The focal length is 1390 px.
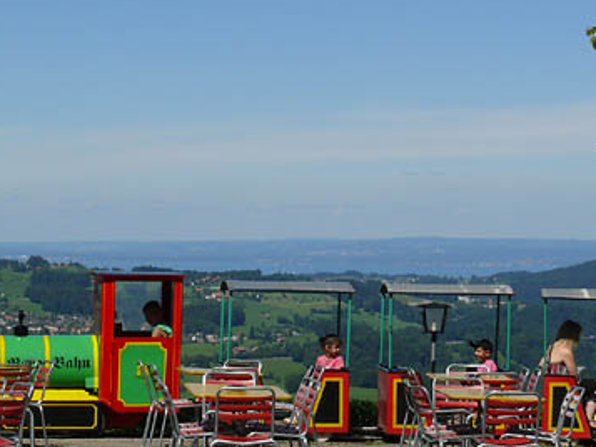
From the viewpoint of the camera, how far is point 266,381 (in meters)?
20.1

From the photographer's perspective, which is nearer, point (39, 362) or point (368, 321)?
point (39, 362)

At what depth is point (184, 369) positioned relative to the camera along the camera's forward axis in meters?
17.5

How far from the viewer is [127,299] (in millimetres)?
18934

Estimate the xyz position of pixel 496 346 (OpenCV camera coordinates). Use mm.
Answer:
(2660, 1644, 18538)

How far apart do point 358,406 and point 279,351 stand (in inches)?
465

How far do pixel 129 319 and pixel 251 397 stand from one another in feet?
20.4

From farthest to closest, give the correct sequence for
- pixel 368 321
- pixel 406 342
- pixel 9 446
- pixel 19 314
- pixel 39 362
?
pixel 368 321
pixel 406 342
pixel 19 314
pixel 39 362
pixel 9 446

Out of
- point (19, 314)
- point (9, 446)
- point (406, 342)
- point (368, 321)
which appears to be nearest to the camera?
point (9, 446)

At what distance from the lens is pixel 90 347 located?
19.0 m

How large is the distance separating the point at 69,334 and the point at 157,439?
2.64 metres

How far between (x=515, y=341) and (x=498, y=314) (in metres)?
7.64

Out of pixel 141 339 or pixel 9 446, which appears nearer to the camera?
pixel 9 446

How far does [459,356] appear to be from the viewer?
29210 millimetres

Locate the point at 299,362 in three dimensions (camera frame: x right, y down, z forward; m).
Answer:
(0.03, 2.75, 27.48)

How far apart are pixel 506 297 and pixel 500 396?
21.1 ft

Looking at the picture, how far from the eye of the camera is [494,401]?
12898mm

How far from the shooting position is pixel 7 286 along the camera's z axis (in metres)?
67.4

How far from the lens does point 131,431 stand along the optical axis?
61.5 ft

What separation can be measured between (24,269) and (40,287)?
14.5m

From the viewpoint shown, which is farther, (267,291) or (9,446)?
(267,291)

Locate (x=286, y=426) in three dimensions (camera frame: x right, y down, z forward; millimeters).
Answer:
(-115, 2001, 13722)

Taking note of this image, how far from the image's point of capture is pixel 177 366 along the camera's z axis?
18.7m
